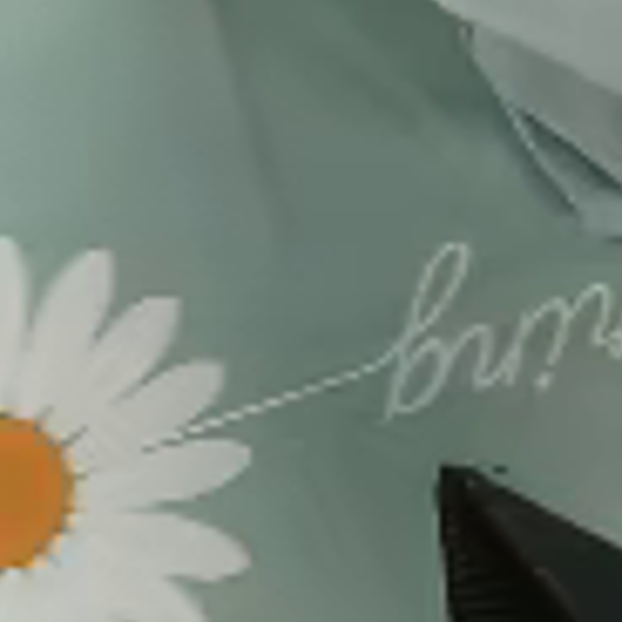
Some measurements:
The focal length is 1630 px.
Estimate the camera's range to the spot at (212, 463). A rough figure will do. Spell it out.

thirty-eight centimetres

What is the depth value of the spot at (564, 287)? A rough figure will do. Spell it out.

thirty-nine centimetres

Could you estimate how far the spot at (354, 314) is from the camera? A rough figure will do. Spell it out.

thirty-eight centimetres

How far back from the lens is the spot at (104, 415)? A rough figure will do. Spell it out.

thirty-seven centimetres

